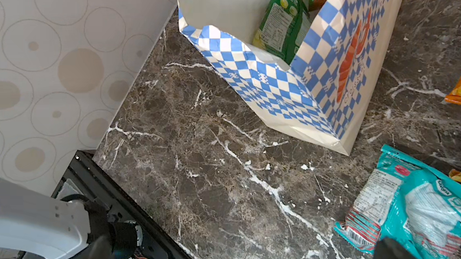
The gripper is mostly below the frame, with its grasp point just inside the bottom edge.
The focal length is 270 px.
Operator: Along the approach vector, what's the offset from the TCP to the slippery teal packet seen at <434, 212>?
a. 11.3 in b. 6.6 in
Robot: b.
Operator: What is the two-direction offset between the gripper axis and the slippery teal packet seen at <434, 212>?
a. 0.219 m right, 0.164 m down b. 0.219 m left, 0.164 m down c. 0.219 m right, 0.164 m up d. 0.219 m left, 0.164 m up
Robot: a.
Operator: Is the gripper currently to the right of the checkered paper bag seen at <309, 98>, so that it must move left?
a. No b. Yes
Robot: a.
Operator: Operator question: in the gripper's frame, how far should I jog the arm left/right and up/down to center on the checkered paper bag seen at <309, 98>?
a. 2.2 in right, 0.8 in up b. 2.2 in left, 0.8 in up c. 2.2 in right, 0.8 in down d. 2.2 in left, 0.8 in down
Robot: c.
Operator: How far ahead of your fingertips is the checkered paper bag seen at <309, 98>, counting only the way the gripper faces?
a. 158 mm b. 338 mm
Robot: a.
